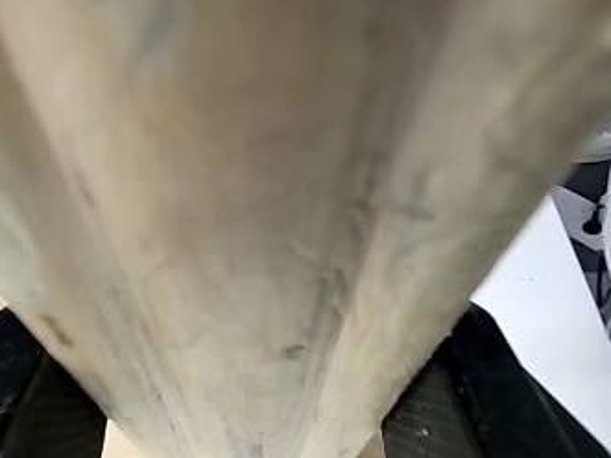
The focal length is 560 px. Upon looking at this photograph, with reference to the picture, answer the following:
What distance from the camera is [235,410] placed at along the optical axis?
7.2 centimetres

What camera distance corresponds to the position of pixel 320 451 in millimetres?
86

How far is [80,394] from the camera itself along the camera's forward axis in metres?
0.07

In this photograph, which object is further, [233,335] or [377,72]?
[233,335]

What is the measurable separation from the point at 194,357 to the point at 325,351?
0.01 m

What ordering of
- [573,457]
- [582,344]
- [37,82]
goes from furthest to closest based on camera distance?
[582,344] → [573,457] → [37,82]

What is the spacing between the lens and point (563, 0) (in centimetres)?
3.6

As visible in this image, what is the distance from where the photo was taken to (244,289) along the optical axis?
0.06 m

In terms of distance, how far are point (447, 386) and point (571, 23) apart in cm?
4.2

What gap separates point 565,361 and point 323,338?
21.9 cm

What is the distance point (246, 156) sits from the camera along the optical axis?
4.2 centimetres

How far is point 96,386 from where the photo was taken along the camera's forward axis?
7.0 centimetres

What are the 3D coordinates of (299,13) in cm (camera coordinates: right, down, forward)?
(0.0, -1.3, 3.4)

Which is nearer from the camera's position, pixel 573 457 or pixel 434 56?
pixel 434 56

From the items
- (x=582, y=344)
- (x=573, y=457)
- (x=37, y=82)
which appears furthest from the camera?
(x=582, y=344)

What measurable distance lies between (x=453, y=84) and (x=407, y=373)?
0.139 feet

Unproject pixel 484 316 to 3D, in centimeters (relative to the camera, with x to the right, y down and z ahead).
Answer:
(2.3, 1.1, 7.4)

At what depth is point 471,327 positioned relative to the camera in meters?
0.07

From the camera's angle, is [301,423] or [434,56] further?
[301,423]

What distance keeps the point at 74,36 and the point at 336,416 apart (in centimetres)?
5.9

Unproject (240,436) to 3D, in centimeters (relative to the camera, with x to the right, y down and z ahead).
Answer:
(-0.9, 2.9, 7.8)

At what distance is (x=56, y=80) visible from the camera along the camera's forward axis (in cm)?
3.7

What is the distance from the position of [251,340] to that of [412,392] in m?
0.03
